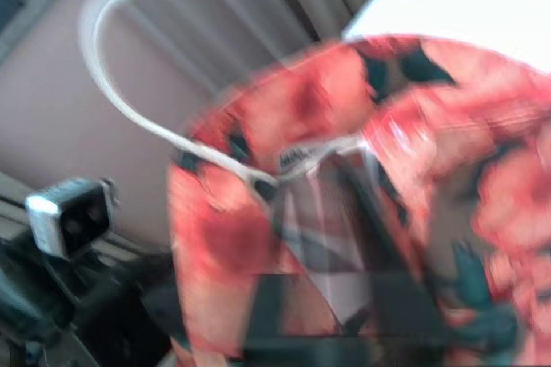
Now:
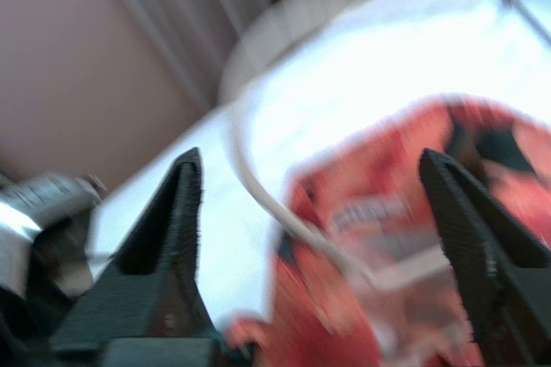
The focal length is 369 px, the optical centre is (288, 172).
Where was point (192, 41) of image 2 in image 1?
[230, 68]
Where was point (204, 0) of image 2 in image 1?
[233, 28]
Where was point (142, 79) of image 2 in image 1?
[193, 113]
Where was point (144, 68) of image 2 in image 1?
[193, 103]
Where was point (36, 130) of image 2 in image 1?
[116, 178]
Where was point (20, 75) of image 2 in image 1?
[95, 134]
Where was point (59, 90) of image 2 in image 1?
[127, 139]
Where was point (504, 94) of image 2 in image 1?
[534, 46]
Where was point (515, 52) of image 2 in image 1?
[540, 0]
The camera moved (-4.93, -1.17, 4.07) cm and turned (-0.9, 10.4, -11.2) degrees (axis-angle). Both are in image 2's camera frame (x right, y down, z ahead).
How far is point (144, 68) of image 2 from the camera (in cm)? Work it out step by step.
In image 1: (193, 103)
Lens distortion: small
Corrected for the turn = (193, 103) rotated by (0.9, -10.4, 11.2) degrees = (135, 67)
Parallax in x = 135 - 144 = -9 px, too small to triangulate
Depth ≈ 140.4 cm
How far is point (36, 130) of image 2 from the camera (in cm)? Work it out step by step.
In image 1: (116, 178)
Lens distortion: small
Corrected for the turn = (116, 178) rotated by (0.9, -10.4, 11.2) degrees = (29, 128)
Parallax in x = 29 - 36 = -7 px, too small to triangulate
Depth ≈ 129.1 cm
